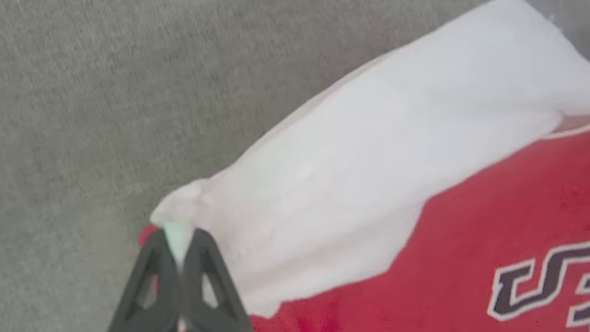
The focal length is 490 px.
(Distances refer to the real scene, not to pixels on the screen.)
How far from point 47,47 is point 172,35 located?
0.051 metres

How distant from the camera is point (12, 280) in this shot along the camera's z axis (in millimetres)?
179

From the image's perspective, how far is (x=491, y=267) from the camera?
8.48 inches

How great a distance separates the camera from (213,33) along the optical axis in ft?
0.641

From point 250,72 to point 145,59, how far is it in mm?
43

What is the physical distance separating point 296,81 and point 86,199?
0.097 m

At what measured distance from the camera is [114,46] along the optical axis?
18.7 centimetres

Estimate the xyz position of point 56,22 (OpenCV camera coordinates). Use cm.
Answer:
(-9.5, -5.8, 18.2)

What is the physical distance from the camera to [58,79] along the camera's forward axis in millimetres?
183

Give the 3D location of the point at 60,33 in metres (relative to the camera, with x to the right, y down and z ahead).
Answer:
(-0.093, -0.054, 0.183)

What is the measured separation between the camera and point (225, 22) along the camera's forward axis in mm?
197

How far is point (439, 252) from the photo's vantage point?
0.689 feet

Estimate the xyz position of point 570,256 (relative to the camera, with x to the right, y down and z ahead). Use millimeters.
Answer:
(110, 37, 226)

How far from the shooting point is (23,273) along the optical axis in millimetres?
180

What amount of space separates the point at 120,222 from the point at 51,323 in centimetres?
4.9

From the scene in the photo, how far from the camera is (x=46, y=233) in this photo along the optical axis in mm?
182

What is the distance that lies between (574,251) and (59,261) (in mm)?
210

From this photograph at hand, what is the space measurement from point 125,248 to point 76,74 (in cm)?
7.3
